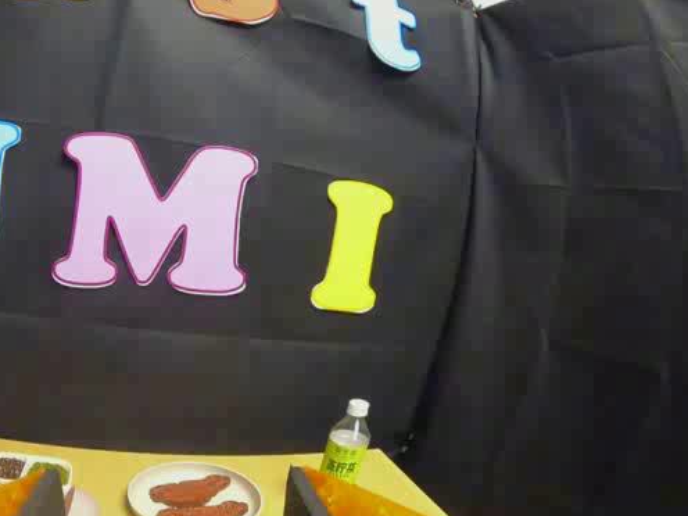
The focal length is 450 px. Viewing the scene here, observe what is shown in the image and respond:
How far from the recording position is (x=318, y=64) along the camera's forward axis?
35.47 inches

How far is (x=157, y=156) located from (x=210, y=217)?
160mm

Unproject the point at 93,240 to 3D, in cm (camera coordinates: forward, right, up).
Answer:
(68.9, -42.1, 4.0)

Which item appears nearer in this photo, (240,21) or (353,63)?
(240,21)

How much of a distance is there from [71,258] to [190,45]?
0.526 metres

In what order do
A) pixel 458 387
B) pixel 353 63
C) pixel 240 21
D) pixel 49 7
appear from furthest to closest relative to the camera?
pixel 458 387
pixel 353 63
pixel 240 21
pixel 49 7

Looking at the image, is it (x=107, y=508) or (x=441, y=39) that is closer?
(x=107, y=508)

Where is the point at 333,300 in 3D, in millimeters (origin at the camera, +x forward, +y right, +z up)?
(929, -20, -98)

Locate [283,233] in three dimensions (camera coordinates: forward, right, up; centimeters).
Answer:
(86.9, -11.4, 5.3)

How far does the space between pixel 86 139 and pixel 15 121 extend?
138 mm

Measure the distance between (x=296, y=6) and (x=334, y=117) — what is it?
31.5 cm

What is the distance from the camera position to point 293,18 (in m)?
0.872

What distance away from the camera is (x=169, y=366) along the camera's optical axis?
762 mm

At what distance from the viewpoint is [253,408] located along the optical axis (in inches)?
33.35

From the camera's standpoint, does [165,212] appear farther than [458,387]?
No

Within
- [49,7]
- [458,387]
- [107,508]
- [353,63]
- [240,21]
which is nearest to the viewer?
[107,508]

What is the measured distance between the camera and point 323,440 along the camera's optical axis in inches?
36.77

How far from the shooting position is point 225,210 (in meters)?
0.809

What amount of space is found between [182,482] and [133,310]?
35.4 cm

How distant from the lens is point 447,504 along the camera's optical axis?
3.243 feet

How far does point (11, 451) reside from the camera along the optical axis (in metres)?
0.535

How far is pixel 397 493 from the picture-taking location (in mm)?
666

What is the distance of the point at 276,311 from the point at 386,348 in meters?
0.291
